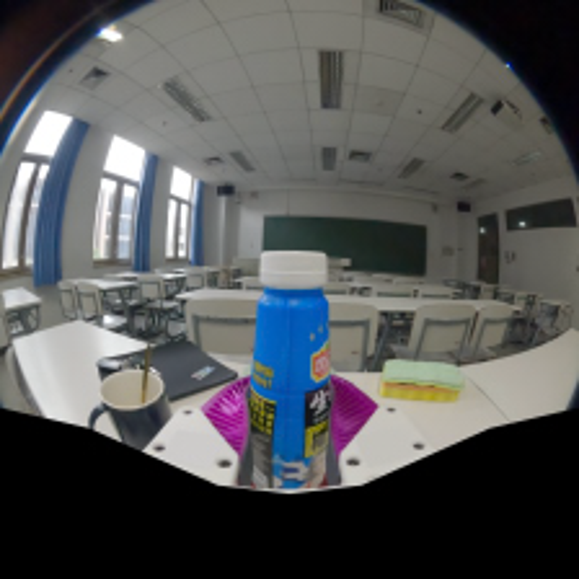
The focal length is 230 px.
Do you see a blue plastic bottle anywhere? yes
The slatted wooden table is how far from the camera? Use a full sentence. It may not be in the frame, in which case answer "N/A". N/A
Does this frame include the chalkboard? yes
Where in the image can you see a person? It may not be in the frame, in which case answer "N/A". N/A
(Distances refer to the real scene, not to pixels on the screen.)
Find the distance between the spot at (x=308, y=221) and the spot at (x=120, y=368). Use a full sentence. Measured in 3D, the distance from the spot at (x=308, y=221) to the spot at (x=120, y=368) is 17.7ft.
